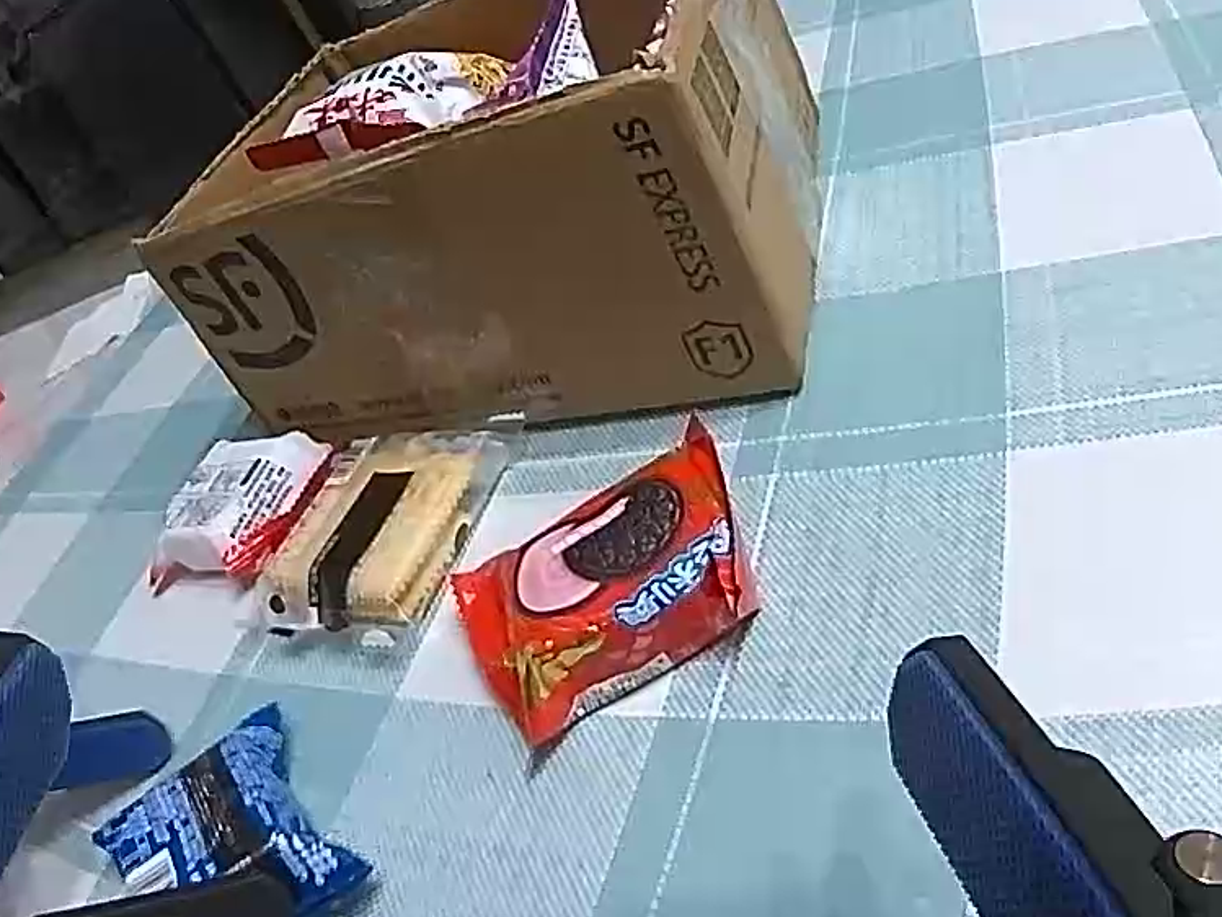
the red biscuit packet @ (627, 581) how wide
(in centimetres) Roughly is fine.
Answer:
~4 cm
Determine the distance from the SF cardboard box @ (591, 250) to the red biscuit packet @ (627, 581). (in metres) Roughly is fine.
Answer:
~0.09 m
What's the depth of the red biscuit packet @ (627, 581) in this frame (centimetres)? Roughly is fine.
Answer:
~21 cm
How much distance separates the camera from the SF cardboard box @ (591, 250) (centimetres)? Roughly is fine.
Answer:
~26 cm
